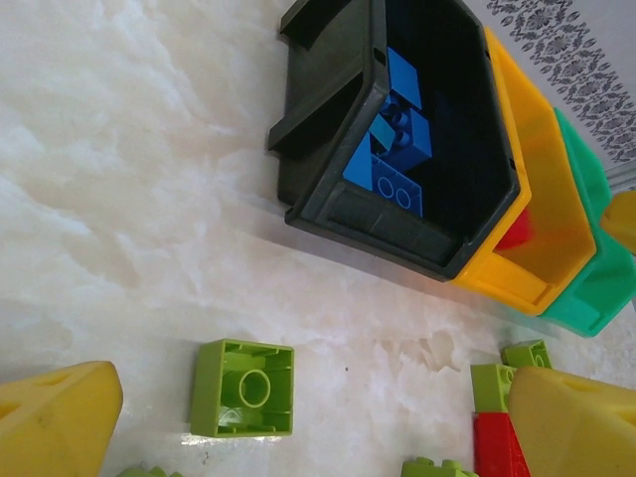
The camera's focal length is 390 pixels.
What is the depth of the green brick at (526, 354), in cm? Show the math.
True size ≈ 3.6 cm
Edges: (502, 354), (548, 354)
Size in pixels = 548 - 502 = 46 px
Distance from the camera = focal length * true size / size in pixels = 390 * 3.6 / 46 = 30.5 cm
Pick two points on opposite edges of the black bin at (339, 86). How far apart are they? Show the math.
True size ≈ 13.7 cm
Edges: (269, 140), (508, 140)
Size in pixels = 508 - 269 = 239 px
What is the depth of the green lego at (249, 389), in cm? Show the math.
True size ≈ 3.6 cm
Edges: (194, 387), (292, 392)
Size in pixels = sqrt((292 - 194)^2 + (392 - 387)^2) = 98 px
Distance from the camera = focal length * true size / size in pixels = 390 * 3.6 / 98 = 14.3 cm
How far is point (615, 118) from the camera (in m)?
0.656
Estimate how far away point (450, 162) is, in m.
0.250
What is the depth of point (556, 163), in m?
0.317
